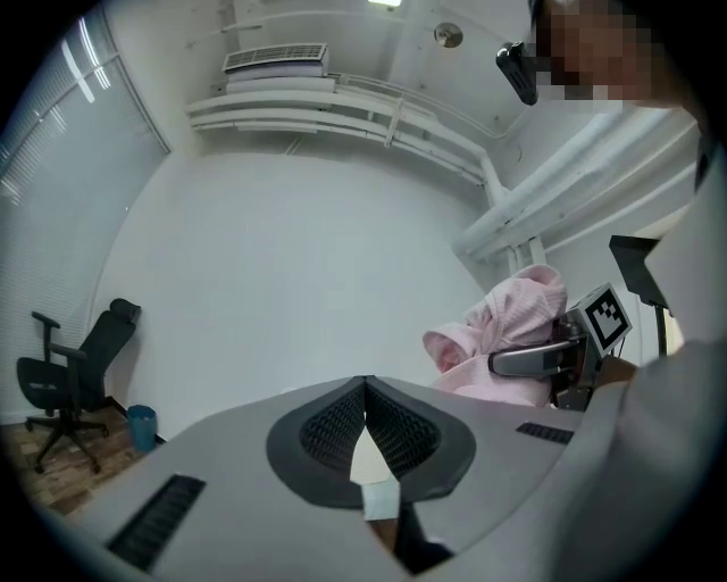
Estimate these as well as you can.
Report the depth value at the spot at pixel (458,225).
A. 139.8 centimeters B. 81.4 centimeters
A.
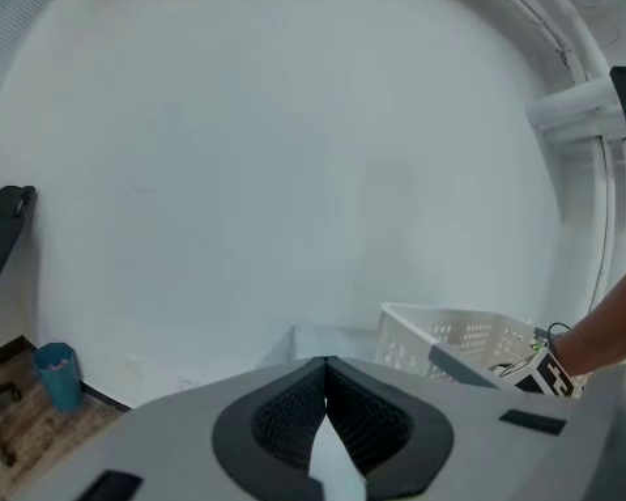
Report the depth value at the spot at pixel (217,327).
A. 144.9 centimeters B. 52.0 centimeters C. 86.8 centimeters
B.
